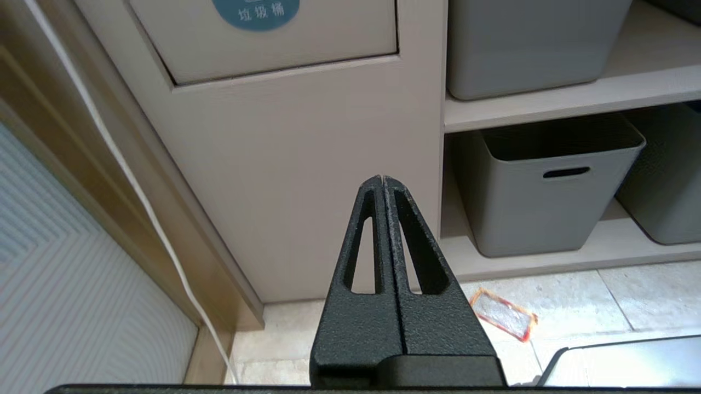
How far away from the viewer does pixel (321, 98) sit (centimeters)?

46.8

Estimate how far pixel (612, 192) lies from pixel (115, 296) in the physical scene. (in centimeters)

83.8

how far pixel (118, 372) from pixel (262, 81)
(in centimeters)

44.7

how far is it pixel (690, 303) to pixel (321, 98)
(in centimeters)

82.4

